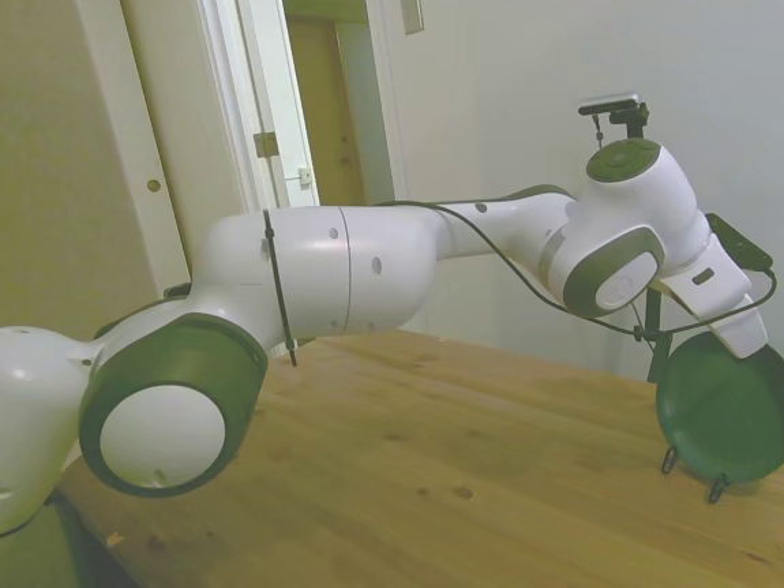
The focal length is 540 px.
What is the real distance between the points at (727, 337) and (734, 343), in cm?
1.2
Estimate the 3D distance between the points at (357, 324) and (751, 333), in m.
0.404
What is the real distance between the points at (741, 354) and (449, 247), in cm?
32.5
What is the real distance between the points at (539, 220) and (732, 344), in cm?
23.6
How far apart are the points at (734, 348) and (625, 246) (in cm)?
17.8
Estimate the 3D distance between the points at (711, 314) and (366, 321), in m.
0.347
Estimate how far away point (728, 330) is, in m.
0.547
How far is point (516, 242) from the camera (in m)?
0.597
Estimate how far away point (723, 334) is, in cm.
54.9
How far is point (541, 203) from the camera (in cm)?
59.1
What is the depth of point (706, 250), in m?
0.552
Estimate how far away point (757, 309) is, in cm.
53.9
